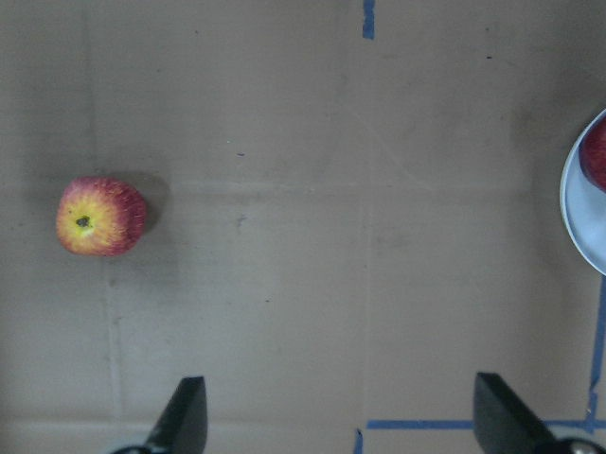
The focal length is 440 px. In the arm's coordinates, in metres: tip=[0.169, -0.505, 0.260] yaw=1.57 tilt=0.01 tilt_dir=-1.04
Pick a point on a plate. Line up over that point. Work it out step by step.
Plate: pixel (581, 199)
Spot straight below the gripper: (320, 261)
Gap right in the image ≈ 0.243 m
Gap up in the image ≈ 0.055 m
Image right, in the arm's axes = (cos(yaw), sin(yaw)) = (cos(1.57), sin(1.57)) = (0.001, 1.000)
Image up, in the arm's axes = (-sin(yaw), cos(yaw)) = (-1.000, 0.001)
Move = gap right · image right + gap up · image up = 0.243 · (0.001, 1.000) + 0.055 · (-1.000, 0.001) = (-0.055, 0.243) m
Goal = tip + move = (0.169, -0.505) + (-0.055, 0.243) = (0.114, -0.262) m
Length of the move = √((-0.055)² + 0.243²) = 0.249 m
Already lined up (within 0.02 m)? 0.249 ≥ 0.02, so no
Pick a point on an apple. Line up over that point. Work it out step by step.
Apple: pixel (101, 212)
Spot straight below the gripper: (320, 261)
Gap right in the image ≈ -0.176 m
Gap up in the image ≈ 0.054 m
Image right, in the arm's axes = (cos(yaw), sin(yaw)) = (cos(1.57), sin(1.57)) = (0.001, 1.000)
Image up, in the arm's axes = (-sin(yaw), cos(yaw)) = (-1.000, 0.001)
Move = gap right · image right + gap up · image up = -0.176 · (0.001, 1.000) + 0.054 · (-1.000, 0.001) = (-0.054, -0.176) m
Goal = tip + move = (0.169, -0.505) + (-0.054, -0.176) = (0.115, -0.681) m
Length of the move = √((-0.054)² + (-0.176)²) = 0.184 m
Already lined up (within 0.02 m)? 0.184 ≥ 0.02, so no
